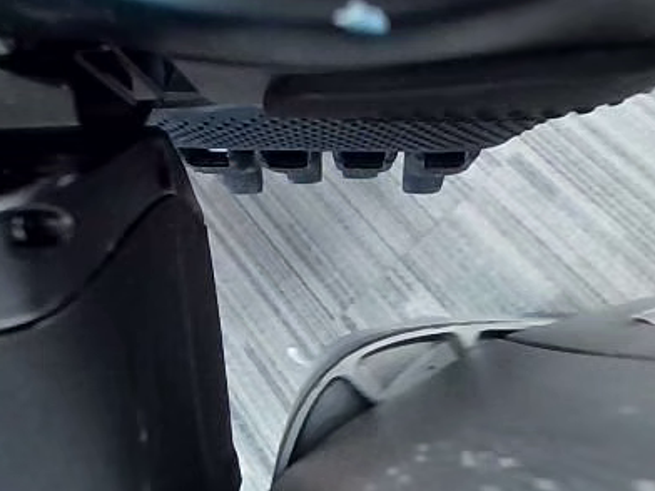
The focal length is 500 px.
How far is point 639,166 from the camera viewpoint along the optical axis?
0.586 meters

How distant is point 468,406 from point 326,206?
1.914 ft

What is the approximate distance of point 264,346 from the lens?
2.236ft

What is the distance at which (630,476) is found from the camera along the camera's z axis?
0.075m

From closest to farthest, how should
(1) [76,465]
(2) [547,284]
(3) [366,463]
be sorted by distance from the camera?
(1) [76,465], (3) [366,463], (2) [547,284]

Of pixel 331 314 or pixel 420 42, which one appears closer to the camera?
pixel 420 42

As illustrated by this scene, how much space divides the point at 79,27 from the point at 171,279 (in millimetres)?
28

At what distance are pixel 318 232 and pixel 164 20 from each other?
637 millimetres

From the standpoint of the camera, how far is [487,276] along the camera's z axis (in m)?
0.611

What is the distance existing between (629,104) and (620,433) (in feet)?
2.019

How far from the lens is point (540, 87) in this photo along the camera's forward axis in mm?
64

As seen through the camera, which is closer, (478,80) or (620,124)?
(478,80)

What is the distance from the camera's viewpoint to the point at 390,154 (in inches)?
3.78

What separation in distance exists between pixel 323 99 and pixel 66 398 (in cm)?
4.3

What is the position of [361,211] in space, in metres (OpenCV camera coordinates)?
(0.044, -0.043, 0.669)

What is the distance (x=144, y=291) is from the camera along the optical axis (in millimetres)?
53

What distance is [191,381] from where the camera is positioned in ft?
0.196

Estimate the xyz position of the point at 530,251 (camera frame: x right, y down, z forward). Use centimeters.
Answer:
(23.1, 0.9, 60.2)

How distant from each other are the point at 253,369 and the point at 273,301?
99 millimetres

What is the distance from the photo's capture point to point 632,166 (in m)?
0.588

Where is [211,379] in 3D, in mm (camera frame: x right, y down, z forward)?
(-16, 18, 66)

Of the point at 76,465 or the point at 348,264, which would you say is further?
the point at 348,264

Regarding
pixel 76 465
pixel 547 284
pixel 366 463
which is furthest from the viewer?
pixel 547 284
